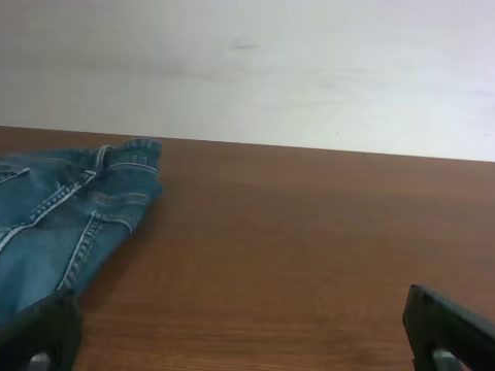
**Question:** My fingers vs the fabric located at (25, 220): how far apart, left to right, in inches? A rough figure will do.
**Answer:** 8 inches left

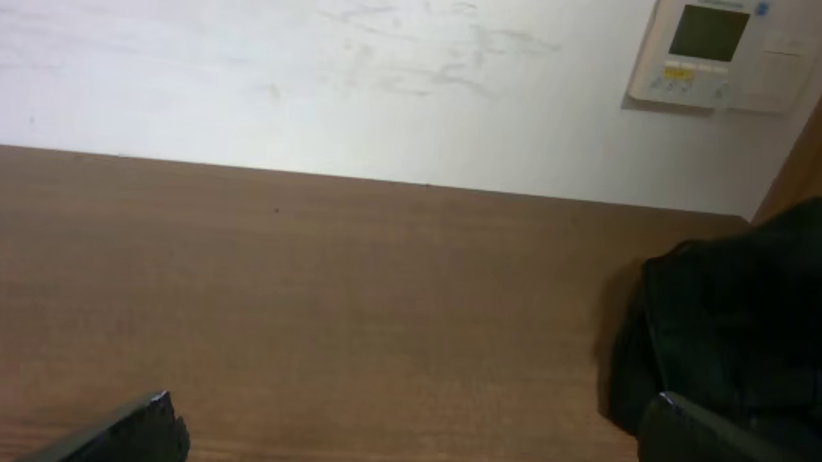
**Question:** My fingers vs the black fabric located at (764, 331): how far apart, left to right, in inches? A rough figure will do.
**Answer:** 9 inches right

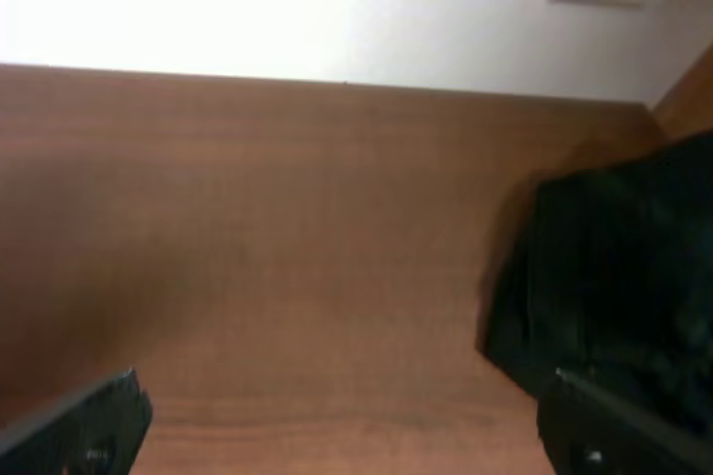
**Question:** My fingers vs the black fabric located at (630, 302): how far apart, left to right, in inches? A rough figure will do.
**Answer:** 8 inches right

